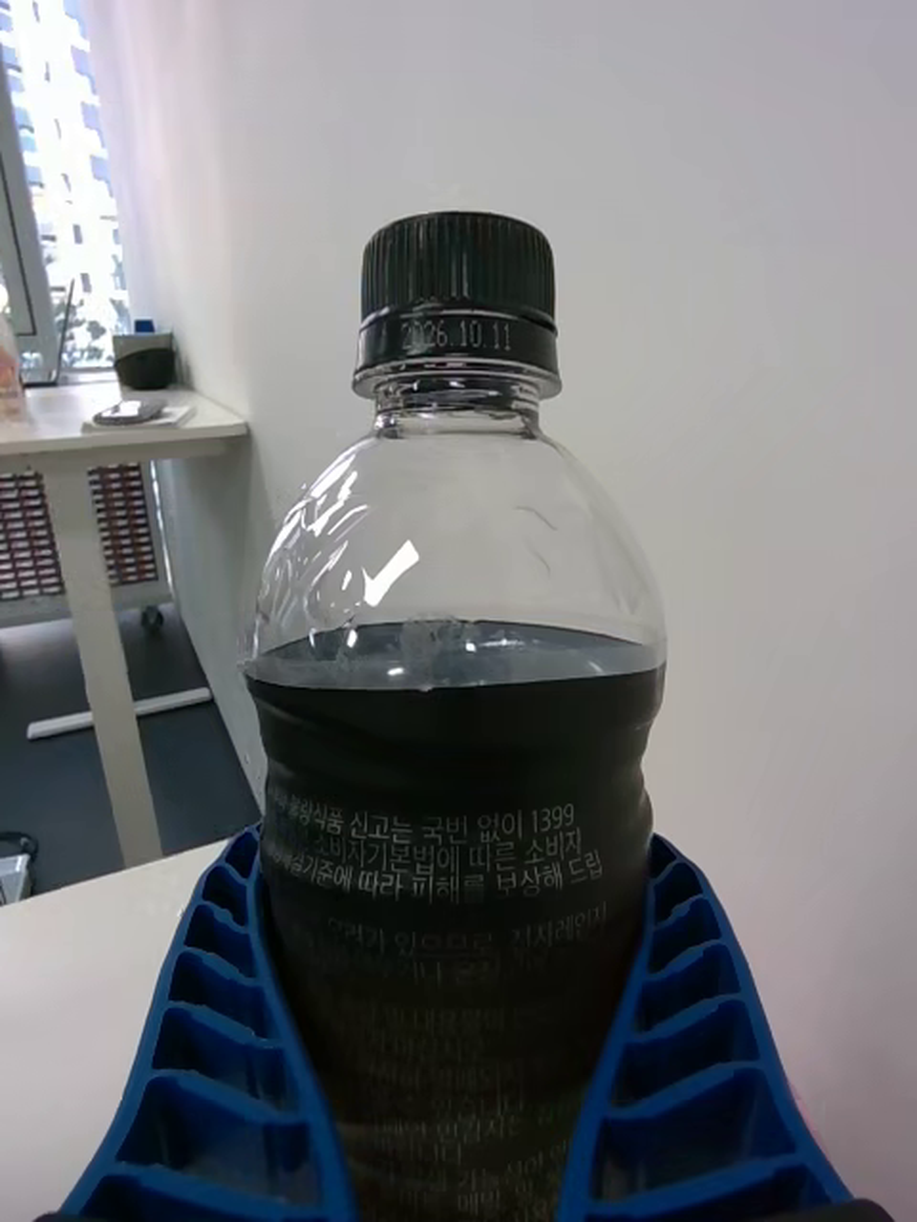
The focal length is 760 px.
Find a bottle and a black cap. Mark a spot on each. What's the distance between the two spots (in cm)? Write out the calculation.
Bottle: pixel (457, 680), depth ≈ 9.5 cm
Black cap: pixel (434, 287), depth ≈ 11.0 cm
Difference across the image ≈ 5.7 cm
Depth difference = 11.0 - 9.5 = 1.5 cm
Total distance = sqrt(difference across the image^2 + depth difference^2) = sqrt(5.7^2 + 1.5^2) = 5.9 cm
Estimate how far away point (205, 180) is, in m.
1.298
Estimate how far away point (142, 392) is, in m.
1.823
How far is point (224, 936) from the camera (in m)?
0.109
